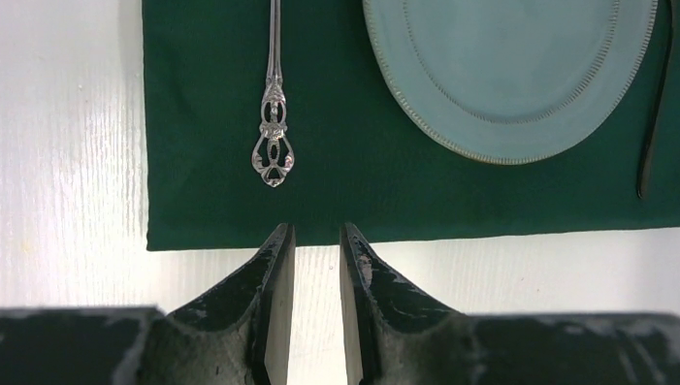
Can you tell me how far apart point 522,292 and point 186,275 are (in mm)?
261

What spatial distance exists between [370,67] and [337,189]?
0.261 feet

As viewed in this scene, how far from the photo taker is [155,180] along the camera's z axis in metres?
0.231

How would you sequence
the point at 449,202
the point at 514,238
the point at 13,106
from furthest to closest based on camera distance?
the point at 514,238 > the point at 449,202 > the point at 13,106

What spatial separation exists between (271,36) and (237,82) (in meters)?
0.033

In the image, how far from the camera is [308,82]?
250mm

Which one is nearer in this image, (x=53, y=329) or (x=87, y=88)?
(x=53, y=329)

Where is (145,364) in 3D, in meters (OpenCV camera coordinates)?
(-0.016, 0.014, 0.033)

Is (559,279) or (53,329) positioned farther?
(559,279)

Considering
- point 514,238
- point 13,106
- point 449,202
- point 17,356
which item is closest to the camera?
point 17,356

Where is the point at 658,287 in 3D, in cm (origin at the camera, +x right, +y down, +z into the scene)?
(29.4, 8.8, 40.1)

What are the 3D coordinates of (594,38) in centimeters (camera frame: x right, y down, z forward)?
(18.2, -11.1, 30.2)

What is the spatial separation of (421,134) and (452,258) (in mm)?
101

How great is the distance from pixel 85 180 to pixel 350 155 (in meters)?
0.155

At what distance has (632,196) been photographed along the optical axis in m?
0.356

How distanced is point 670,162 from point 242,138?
355mm

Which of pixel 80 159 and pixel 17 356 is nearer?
pixel 17 356

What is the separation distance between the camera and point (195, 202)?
0.241 metres

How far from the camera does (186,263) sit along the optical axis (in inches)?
10.03

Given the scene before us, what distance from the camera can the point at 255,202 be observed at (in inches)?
9.96

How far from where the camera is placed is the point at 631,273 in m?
0.386

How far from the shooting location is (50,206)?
0.734 ft

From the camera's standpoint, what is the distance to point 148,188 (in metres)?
0.230
